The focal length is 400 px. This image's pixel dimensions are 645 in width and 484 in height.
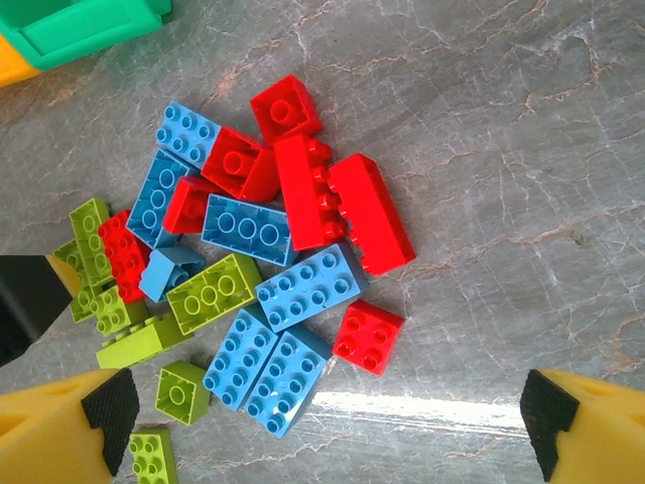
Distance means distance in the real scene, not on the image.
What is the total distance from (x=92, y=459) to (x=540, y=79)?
9.33 inches

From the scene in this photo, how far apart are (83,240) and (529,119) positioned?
1.073 feet

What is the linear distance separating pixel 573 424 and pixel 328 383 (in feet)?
0.63

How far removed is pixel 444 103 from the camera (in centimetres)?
22.0

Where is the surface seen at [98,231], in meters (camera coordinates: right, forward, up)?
(-0.174, 0.298, 0.006)

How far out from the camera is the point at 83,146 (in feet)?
1.08

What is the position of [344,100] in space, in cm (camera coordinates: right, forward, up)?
(1.1, 24.2, 8.5)

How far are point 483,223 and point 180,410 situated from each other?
234mm

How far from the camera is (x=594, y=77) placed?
0.19 meters

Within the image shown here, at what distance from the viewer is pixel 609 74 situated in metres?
0.19

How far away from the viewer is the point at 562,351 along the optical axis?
0.20 metres

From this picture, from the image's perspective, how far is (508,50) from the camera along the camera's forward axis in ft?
0.68

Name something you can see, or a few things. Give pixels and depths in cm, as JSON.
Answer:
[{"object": "mixed legos", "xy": [262, 242], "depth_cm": 25.2}]

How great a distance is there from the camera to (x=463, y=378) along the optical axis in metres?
0.22

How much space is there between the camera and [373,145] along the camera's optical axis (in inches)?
9.30

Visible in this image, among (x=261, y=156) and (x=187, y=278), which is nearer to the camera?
(x=261, y=156)

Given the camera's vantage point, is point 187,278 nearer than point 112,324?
Yes

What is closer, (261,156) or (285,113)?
(261,156)
